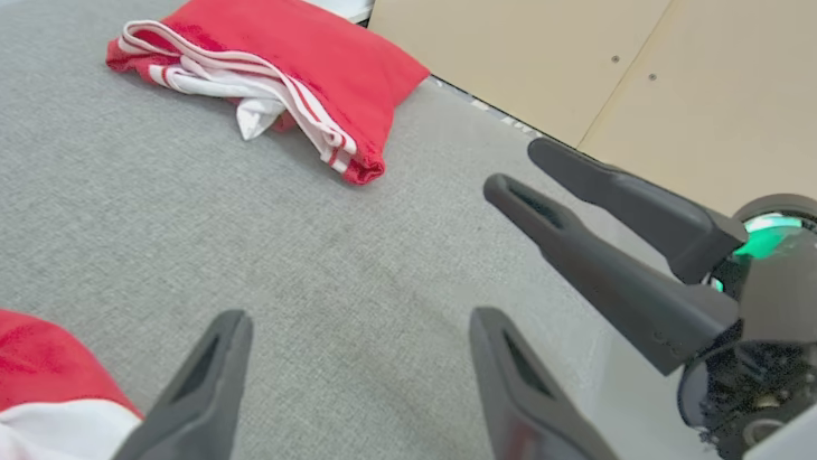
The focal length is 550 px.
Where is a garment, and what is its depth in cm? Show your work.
Pixel: (250, 46)
Endpoints: (163, 19), (392, 122)
Size in the image = sqrt((392 - 163)^2 + (122 - 19)^2) = 251 px
Actual size ≈ 16.2 cm
Distance from the camera = focal length * actual size / size in the image = 550 * 16.2 / 251 = 35.5 cm
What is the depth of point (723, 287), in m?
0.181
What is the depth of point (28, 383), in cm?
14.6
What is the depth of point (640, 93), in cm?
119.7
